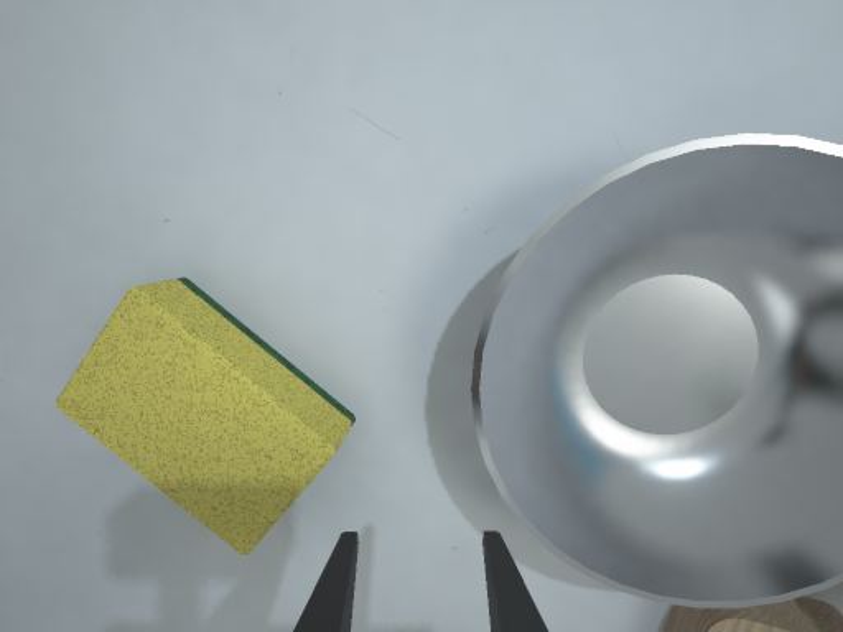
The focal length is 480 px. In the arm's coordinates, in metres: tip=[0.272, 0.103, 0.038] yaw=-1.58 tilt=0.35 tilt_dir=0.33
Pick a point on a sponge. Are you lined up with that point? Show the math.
Sponge: pixel (204, 410)
Where the gripper would land: (449, 378)
Gap right in the image ≈ -0.101 m
Gap up in the image ≈ -0.006 m
Image right, in the arm's axes = (cos(yaw), sin(yaw)) = (cos(-1.58), sin(-1.58)) = (-0.009, -1.000)
Image up, in the arm's axes = (-sin(yaw), cos(yaw)) = (1.000, -0.009)
Move = gap right × image right + gap up × image up = -0.101 × (-0.009, -1.000) + (-0.006) × (1.000, -0.009) = (-0.005, 0.101) m
Goal = tip + move = (0.272, 0.103) + (-0.005, 0.101) = (0.267, 0.204) m
Length of the move = √((-0.005)² + 0.101²) = 0.101 m
Lined up (within 0.02 m)? 0.101 ≥ 0.02, so no
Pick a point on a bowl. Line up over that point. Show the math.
Bowl: pixel (679, 374)
Where the gripper would land: (449, 378)
Gap right in the image ≈ 0.101 m
Gap up in the image ≈ 0.007 m
Image right, in the arm's axes = (cos(yaw), sin(yaw)) = (cos(-1.58), sin(-1.58)) = (-0.009, -1.000)
Image up, in the arm's axes = (-sin(yaw), cos(yaw)) = (1.000, -0.009)
Move = gap right × image right + gap up × image up = 0.101 × (-0.009, -1.000) + 0.007 × (1.000, -0.009) = (0.006, -0.101) m
Goal = tip + move = (0.272, 0.103) + (0.006, -0.101) = (0.278, 0.002) m
Length of the move = √(0.006² + (-0.101)²) = 0.101 m
Lined up to begin with (within 0.02 m)? 0.101 ≥ 0.02, so no
